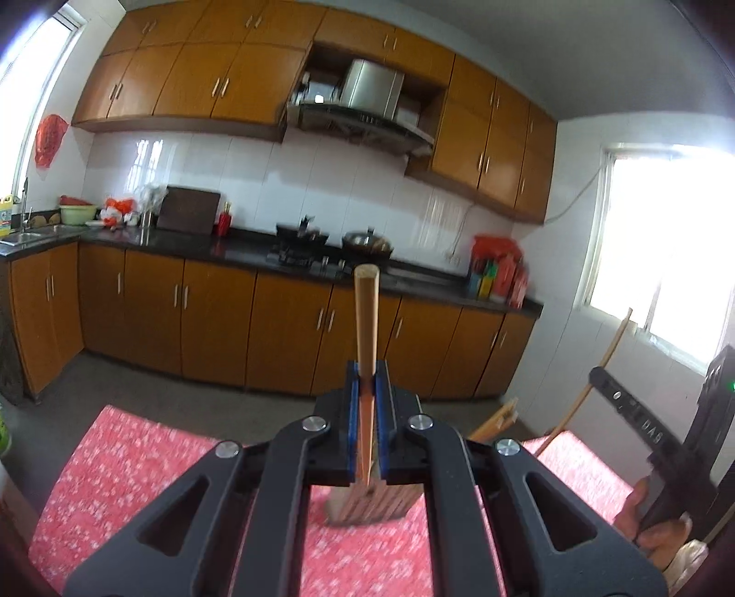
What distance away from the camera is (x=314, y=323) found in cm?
142.4

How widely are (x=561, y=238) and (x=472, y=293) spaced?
842mm

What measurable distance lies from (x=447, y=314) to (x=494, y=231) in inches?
42.73

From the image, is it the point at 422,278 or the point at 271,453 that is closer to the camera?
the point at 271,453

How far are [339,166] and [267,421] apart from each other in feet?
5.331

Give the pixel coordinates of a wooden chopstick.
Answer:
[366,317]

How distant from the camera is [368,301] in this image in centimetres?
8.9

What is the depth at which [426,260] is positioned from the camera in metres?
2.113

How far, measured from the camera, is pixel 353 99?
1346 mm

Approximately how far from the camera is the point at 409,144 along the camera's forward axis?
1519 millimetres

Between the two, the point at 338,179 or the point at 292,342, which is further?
the point at 338,179

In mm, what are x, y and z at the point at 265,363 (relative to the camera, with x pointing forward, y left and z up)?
(1418, 538, -336)

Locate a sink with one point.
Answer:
(21, 239)

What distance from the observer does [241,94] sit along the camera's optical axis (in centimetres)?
112.3

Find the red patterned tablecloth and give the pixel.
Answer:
[129, 469]

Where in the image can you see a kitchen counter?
(221,248)

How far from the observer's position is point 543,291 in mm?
1854

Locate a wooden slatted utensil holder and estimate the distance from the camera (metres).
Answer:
[395,505], 0.328 metres

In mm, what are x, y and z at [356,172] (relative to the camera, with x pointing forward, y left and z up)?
(1787, 70, 868)

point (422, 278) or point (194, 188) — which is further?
point (422, 278)

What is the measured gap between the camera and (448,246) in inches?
83.92

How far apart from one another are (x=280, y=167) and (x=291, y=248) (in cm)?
61.2
